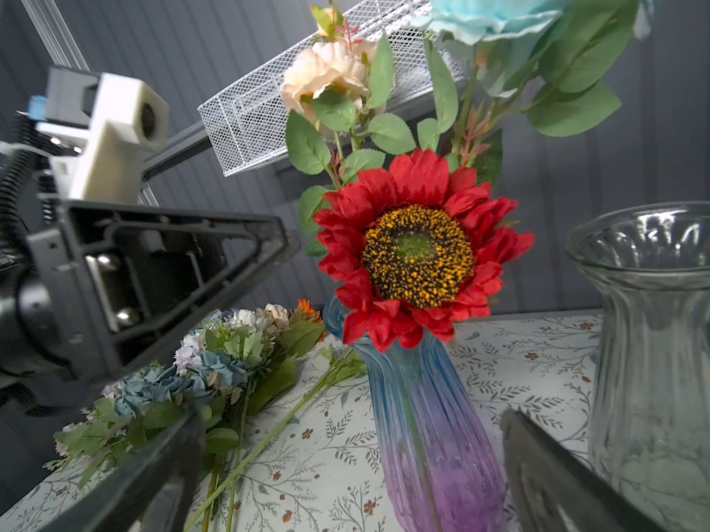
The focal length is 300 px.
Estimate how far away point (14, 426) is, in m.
0.564
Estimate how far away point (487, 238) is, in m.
0.139
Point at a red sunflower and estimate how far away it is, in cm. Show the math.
Pixel: (413, 238)
Endpoints: (396, 158), (453, 335)
Span in the image = √((453 - 396)² + (335 - 158)²) = 186 px
True span ≈ 8.6 cm
Depth = focal length · true span / span in the image = 300 · 8.6 / 186 = 13.9 cm
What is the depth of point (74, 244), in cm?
11.2
